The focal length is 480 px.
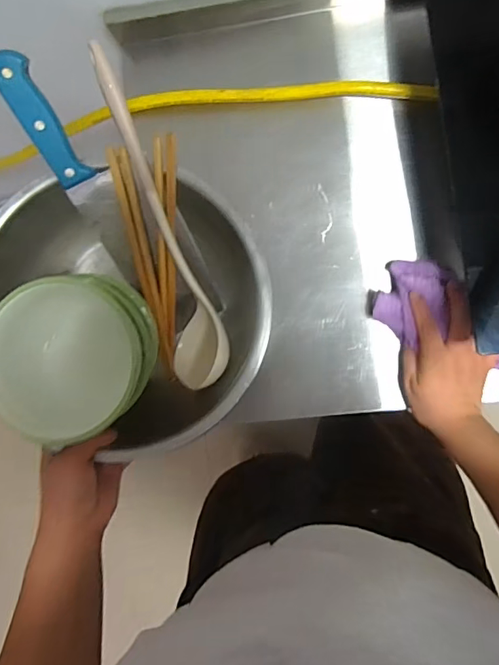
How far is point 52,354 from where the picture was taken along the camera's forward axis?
43.2 centimetres

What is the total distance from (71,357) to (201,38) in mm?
651

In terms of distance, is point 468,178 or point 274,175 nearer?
point 468,178

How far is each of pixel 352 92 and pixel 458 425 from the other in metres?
0.379

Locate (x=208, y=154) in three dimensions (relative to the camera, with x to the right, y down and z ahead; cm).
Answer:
(-4.6, -22.2, 55.5)

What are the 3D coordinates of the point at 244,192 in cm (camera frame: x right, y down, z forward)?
(-0.3, -17.7, 56.2)

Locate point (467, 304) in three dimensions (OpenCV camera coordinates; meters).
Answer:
(0.228, -0.037, 0.488)

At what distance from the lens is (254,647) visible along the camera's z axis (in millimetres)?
265

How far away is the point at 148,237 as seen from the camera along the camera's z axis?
0.446 m

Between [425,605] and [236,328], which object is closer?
[425,605]

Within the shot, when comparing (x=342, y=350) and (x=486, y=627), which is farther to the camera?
(x=342, y=350)

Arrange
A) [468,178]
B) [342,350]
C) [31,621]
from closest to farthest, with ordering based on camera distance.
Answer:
[31,621], [468,178], [342,350]

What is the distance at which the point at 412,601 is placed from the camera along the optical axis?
26.3 centimetres

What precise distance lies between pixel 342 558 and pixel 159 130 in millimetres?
471

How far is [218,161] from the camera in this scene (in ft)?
1.831

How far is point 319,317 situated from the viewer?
1.815 feet

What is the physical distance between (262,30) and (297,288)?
57.5 cm

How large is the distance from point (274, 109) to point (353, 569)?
475 mm

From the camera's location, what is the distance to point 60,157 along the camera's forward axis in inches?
15.44

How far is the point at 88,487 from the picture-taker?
0.418 metres

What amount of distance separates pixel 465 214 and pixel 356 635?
0.395 m

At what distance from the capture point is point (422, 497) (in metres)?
0.524

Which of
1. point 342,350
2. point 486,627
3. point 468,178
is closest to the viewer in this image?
point 486,627
